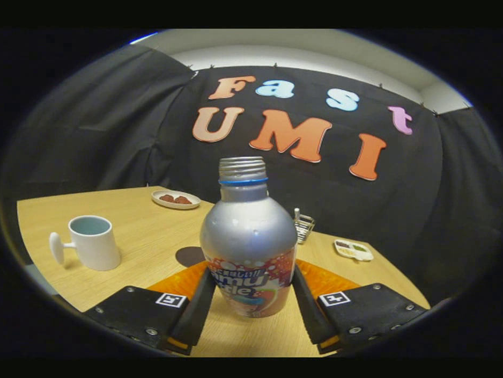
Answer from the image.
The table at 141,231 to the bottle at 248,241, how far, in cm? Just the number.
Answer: 42.6
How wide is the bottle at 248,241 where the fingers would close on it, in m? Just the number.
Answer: 0.060
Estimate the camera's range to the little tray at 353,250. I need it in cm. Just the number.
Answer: 60.5
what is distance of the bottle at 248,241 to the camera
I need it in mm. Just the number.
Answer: 92
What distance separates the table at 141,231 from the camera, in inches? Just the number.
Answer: 15.8
